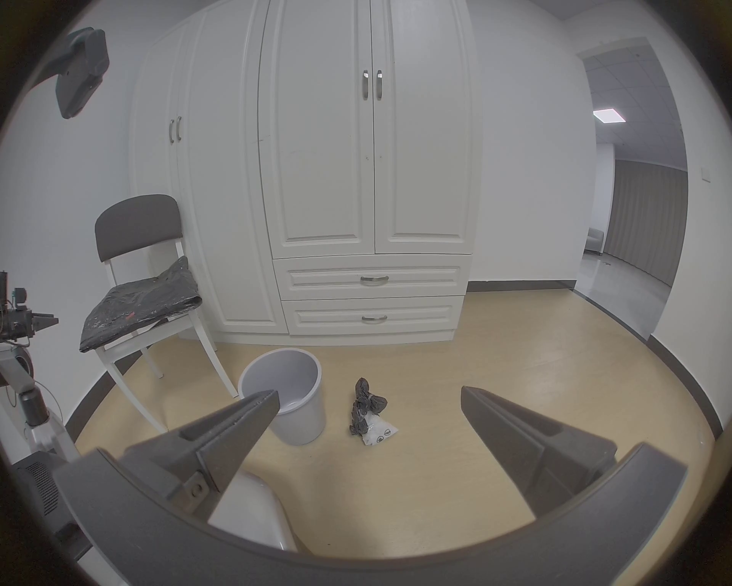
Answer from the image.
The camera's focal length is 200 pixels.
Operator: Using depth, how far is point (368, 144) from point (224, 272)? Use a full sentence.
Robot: A string stretched from point (368, 144) to point (224, 272) would measure 29.9 in.
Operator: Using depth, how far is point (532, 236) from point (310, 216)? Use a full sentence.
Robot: A string stretched from point (532, 236) to point (310, 216) would measure 63.2 in.
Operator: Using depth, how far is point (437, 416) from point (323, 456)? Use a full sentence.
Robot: A string stretched from point (437, 416) to point (323, 456) would measure 15.4 in.
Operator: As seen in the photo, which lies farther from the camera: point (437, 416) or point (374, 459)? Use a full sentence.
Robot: Of point (437, 416) and point (374, 459), the one farther from the camera is point (437, 416).
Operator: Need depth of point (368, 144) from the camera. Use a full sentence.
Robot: The distance between the lens and point (368, 144) is 21.8 in.
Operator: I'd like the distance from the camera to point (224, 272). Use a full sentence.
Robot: The camera's distance to point (224, 272) comes out to 29.0 in.
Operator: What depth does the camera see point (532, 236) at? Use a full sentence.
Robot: The estimated depth of point (532, 236) from the camera is 48.1 in.
